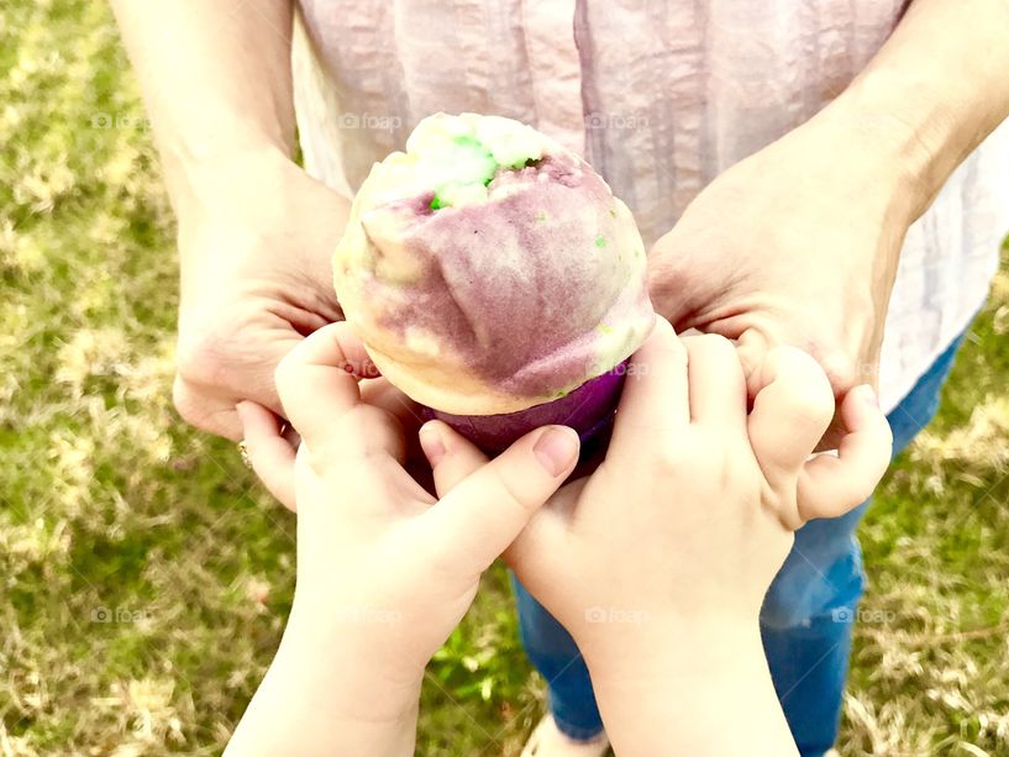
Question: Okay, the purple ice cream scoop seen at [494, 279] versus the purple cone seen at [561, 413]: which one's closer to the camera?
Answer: The purple ice cream scoop.

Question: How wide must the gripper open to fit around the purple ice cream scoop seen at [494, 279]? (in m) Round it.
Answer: 0.07 m.

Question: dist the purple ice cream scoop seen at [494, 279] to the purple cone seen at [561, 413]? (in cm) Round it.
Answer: 6 cm.

